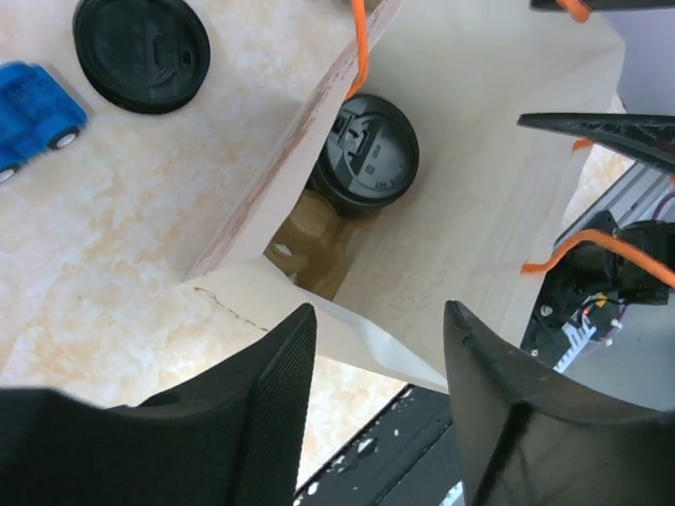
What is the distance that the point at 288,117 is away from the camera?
1.463 ft

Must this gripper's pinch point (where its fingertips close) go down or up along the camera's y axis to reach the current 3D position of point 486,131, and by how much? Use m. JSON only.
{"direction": "up", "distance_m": 0.106}

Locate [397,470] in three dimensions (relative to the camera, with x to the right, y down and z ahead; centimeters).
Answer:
(6.0, 21.8, 44.9)

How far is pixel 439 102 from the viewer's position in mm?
347

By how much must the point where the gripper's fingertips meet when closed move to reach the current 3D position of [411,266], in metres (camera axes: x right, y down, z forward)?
(0.037, -0.010, 0.160)

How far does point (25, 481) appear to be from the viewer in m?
0.034

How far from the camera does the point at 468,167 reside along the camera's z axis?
1.021 ft

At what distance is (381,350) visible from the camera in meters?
0.171

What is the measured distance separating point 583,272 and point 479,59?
0.339 metres

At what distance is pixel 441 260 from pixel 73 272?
283 millimetres

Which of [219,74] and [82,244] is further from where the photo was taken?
[219,74]

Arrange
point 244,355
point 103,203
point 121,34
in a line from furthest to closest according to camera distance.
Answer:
1. point 103,203
2. point 121,34
3. point 244,355

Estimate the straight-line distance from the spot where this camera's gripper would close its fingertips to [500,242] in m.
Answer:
0.117

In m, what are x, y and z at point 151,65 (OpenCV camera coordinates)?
(-0.144, -0.146, 0.367)

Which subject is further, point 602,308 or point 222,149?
point 602,308

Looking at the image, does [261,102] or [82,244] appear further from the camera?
[261,102]

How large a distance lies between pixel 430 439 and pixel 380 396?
75 millimetres

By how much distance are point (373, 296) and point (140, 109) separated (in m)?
0.237

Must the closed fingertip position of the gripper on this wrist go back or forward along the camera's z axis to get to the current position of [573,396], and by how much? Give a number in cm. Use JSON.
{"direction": "back", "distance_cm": 7.9}

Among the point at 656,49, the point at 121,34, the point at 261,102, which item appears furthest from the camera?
the point at 656,49

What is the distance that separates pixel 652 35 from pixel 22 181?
76.7 cm

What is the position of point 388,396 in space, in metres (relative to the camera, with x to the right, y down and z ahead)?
(0.053, 0.146, 0.458)

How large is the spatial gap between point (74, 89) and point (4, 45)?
5.2 cm

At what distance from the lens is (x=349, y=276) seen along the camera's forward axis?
0.397 m

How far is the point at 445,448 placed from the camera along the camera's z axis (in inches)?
18.47

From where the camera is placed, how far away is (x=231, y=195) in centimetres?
41.9

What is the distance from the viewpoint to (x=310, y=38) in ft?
1.515
